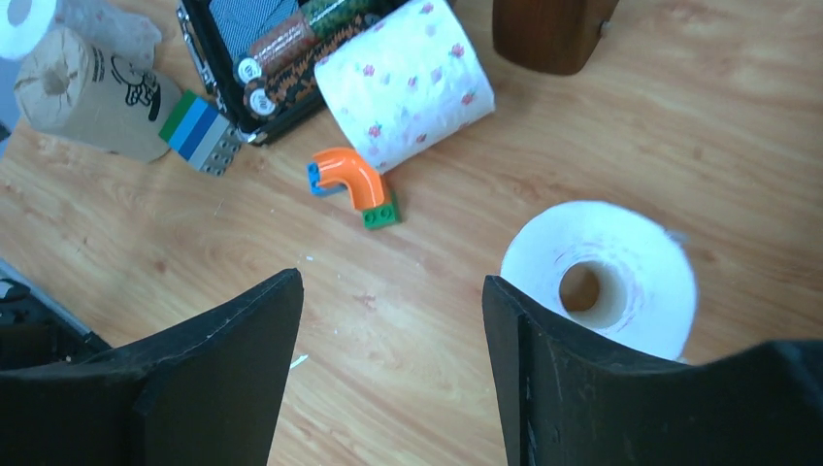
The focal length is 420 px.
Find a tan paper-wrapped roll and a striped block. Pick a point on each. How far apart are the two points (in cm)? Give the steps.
Tan paper-wrapped roll: pixel (98, 102), depth ≈ 40.3 cm
Striped block: pixel (198, 131), depth ≈ 45.1 cm
Gap in the image plane ≈ 7.6 cm
Depth gap = 45.1 - 40.3 = 4.8 cm
Distance = sqrt(gap in the image plane^2 + depth gap^2) = sqrt(7.6^2 + 4.8^2) = 9.0 cm
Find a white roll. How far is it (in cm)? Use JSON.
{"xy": [590, 233], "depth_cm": 24.7}
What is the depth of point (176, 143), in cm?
45.9
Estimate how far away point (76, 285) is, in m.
0.52
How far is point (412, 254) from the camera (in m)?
0.40
